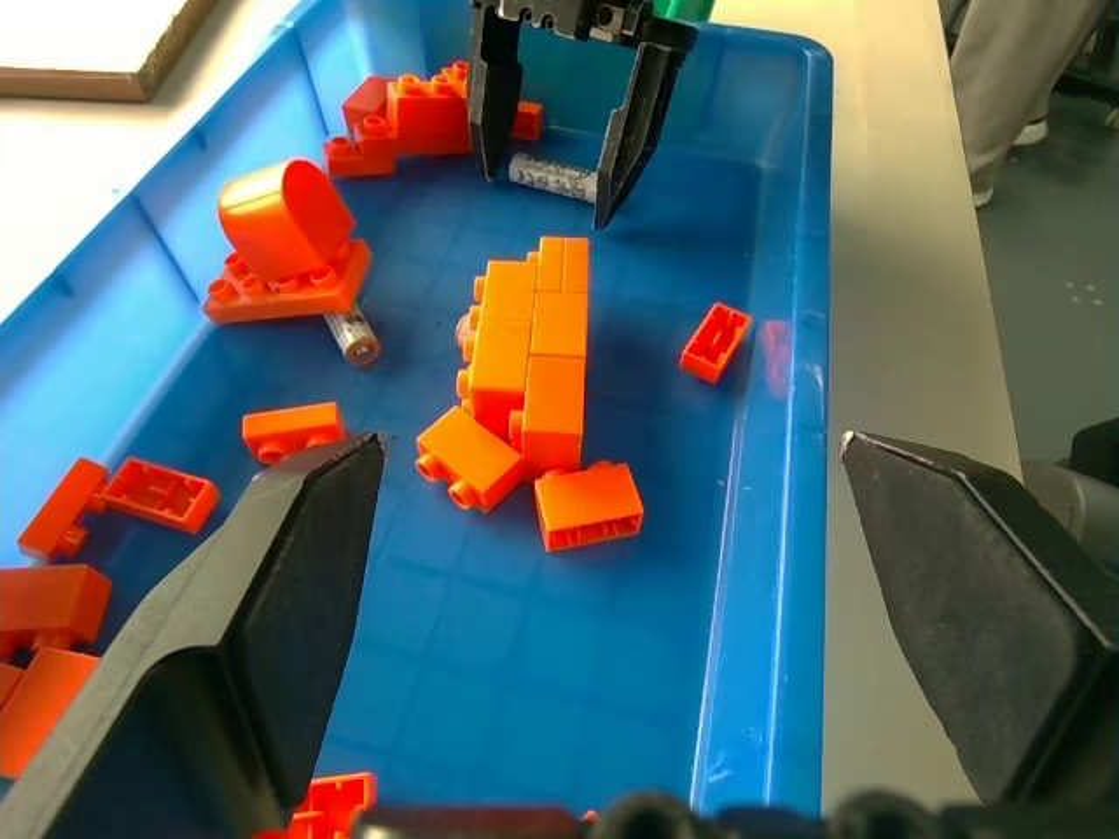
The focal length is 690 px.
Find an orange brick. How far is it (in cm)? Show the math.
Location: (464, 455)
Edges: (429, 430), (505, 494)
Size in pixels = √((505 - 429)² + (494 - 430)²) = 99 px
True size ≈ 3.2 cm
Depth = focal length · true size / size in pixels = 690 · 3.2 / 99 = 22.3 cm
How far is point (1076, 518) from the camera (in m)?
0.374
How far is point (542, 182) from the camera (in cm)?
30.4
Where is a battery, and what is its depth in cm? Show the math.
Location: (352, 331)
Edges: (342, 313), (369, 362)
Size in pixels = √((369 - 342)² + (362 - 313)²) = 56 px
True size ≈ 2.0 cm
Depth = focal length · true size / size in pixels = 690 · 2.0 / 56 = 24.6 cm
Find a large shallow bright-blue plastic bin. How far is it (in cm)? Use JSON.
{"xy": [654, 659], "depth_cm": 19.5}
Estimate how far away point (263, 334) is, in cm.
26.1
